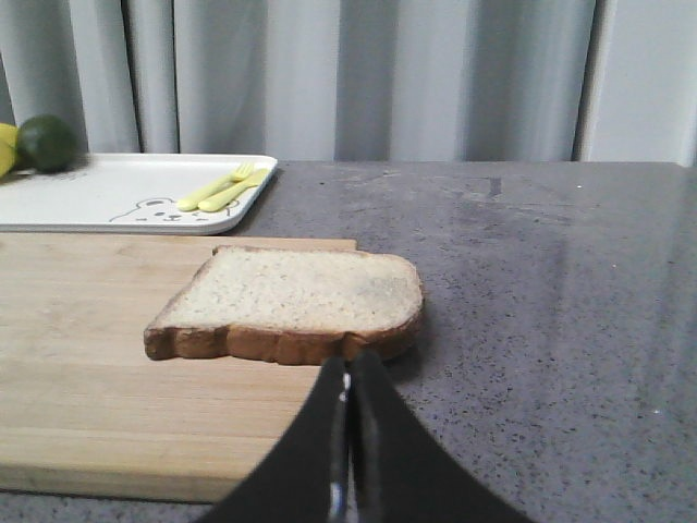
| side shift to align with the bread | 3.4 centimetres to the left. |
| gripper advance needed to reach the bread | 16.2 centimetres. |
